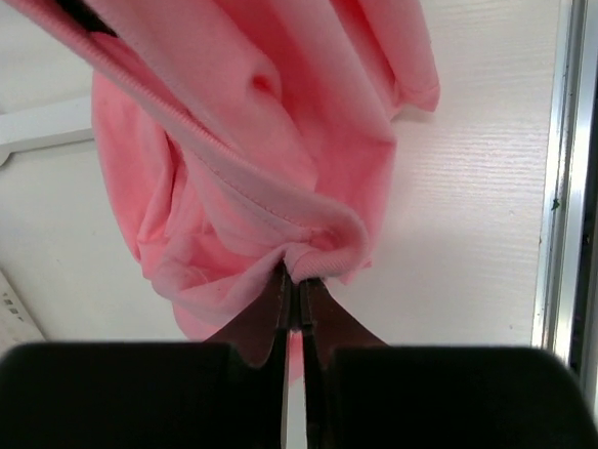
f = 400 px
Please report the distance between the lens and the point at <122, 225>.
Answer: 319 mm
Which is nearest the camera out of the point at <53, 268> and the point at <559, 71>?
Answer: the point at <559, 71>
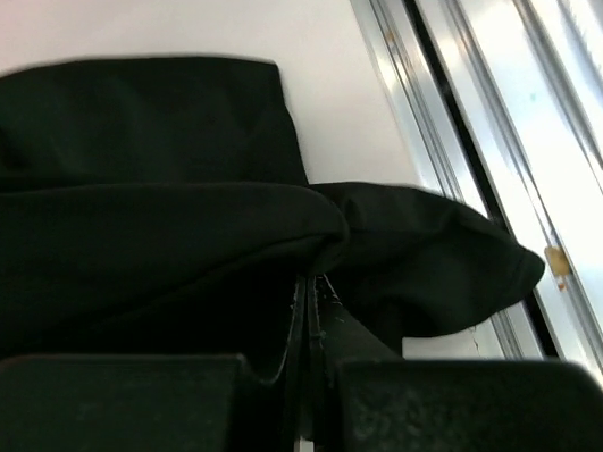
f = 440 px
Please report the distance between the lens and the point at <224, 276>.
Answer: 154 mm
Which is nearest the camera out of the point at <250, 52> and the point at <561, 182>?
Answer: the point at <561, 182>
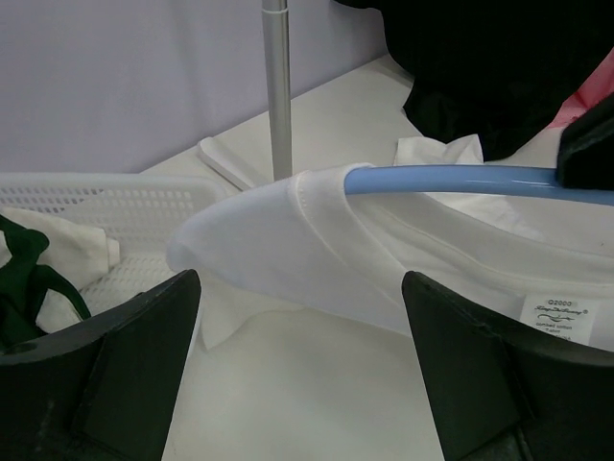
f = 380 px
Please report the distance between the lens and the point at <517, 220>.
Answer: 490 mm
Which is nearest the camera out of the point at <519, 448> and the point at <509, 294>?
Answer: the point at <519, 448>
